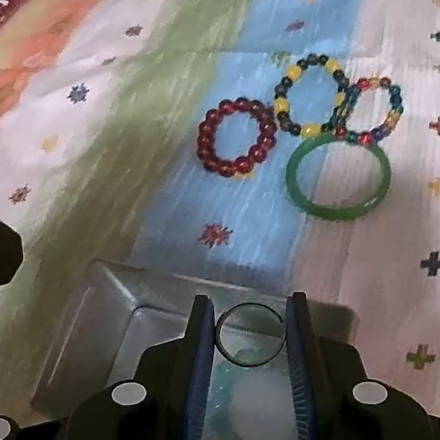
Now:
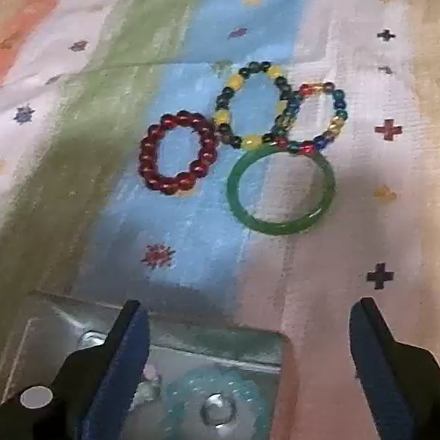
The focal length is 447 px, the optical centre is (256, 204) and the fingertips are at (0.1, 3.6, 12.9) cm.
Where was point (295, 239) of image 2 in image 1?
[351, 225]
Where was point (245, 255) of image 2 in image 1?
[302, 238]
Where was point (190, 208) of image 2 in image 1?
[248, 190]
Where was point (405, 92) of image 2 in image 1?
out of view
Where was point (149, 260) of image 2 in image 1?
[206, 239]
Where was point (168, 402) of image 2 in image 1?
[219, 379]
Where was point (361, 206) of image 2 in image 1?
[415, 197]
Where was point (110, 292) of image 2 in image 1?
[165, 267]
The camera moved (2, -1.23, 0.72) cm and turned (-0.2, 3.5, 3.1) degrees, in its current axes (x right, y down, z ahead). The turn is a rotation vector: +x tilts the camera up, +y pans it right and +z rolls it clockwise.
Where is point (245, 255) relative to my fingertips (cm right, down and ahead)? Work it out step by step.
Same point in image 1: (302, 238)
Lens distortion: small
Corrected for the turn = (302, 238) rotated by (0.2, -3.5, -3.1) degrees = (276, 234)
Shift in x = 276 - 245 = 31 px
Pixels from centre = 276 - 256 = 20 px
Depth = (focal length × move right - pixels from centre × move ahead) / shift = (447 × 2 - 20 × 0.72) / 31 = (894 - 14.4) / 31 = 879.6 / 31 = 28.4 cm
Right of the camera = (x - centre x) × depth / focal length = (245 - 256) × 28.4 / 447 = -0.7 cm
Down from the camera = (y - centre y) × depth / focal length = (255 - 204) × 28.4 / 447 = 3.2 cm
From the fingertips = (right, down, depth) - fingertips = (-0.7, 3.2, 28.4) - (0.1, 3.6, 12.9) = (-0.8, -0.4, 15.5) cm
Between the fingers? no
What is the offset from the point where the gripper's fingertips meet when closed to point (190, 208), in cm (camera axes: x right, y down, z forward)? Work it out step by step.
Same point in image 1: (248, 190)
Lens distortion: small
Corrected for the turn = (248, 190) rotated by (0.2, -3.5, -3.1) degrees = (220, 190)
Shift in x = 220 - 190 = 30 px
Pixels from centre = 220 - 256 = -36 px
Depth = (focal length × move right - pixels from centre × move ahead) / shift = (447 × 2 - (-36) × 0.72) / 30 = (894 - (-25.92)) / 30 = 919.92 / 30 = 30.7 cm
Right of the camera = (x - centre x) × depth / focal length = (190 - 256) × 30.7 / 447 = -4.5 cm
Down from the camera = (y - centre y) × depth / focal length = (208 - 204) × 30.7 / 447 = 0.3 cm
From the fingertips = (right, down, depth) - fingertips = (-4.5, 0.3, 30.7) - (0.1, 3.6, 12.9) = (-4.6, -3.3, 17.8) cm
Between the fingers? no
